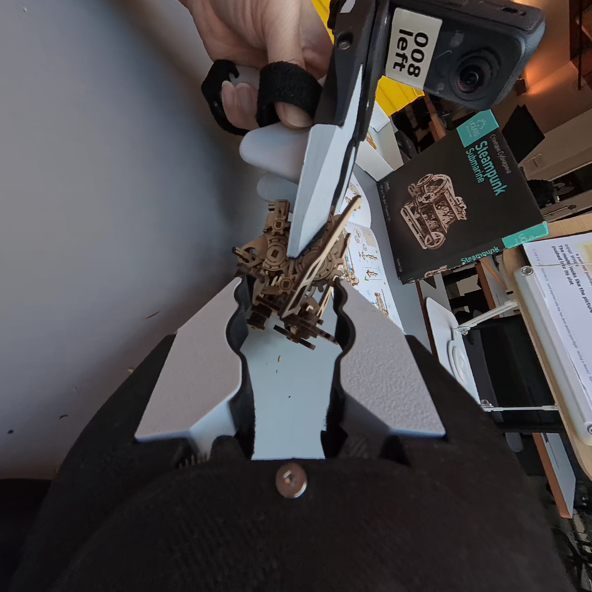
Input: From the camera's point of view, is the surface at x=577, y=496 more than 650 centimetres away? (yes/no)
Output: no
Input: Checking: how far is the surface at x=454, y=319 from the surface at x=483, y=431, in centimetres?
Output: 55.2
Input: please estimate depth for the surface at x=454, y=319
Give it in centimetres.
Output: 53.6
Input: depth from camera for the surface at x=483, y=431
Give it in centimetres.
Output: 6.2
Input: Tell me how far into the scene the surface at x=9, y=304 sits, measured from the camera. Give it in centimetres.
Output: 10.0
Input: So which is further, the surface at x=219, y=186 or the surface at x=587, y=421?
Output: surface at x=587, y=421
Input: What's the depth of the surface at x=578, y=51 in this frame, in centimetres?
Output: 440.2
